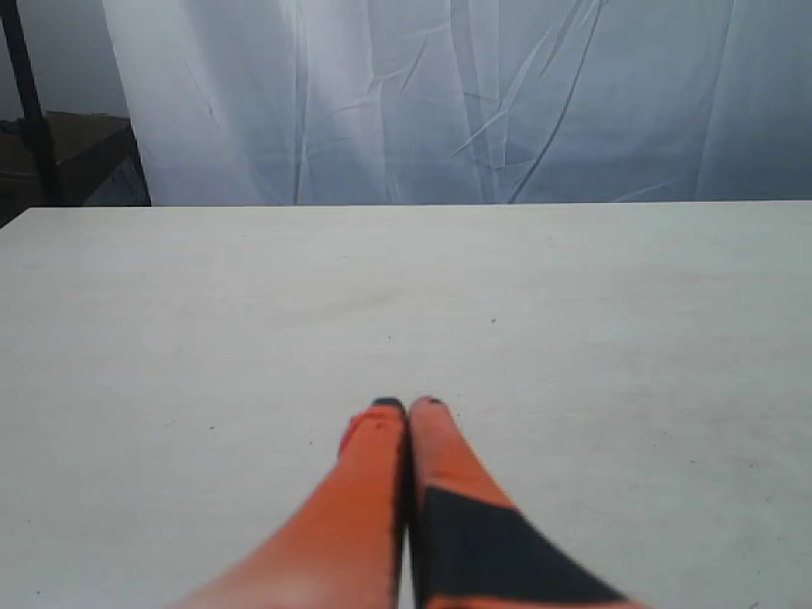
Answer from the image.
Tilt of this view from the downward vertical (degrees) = 58
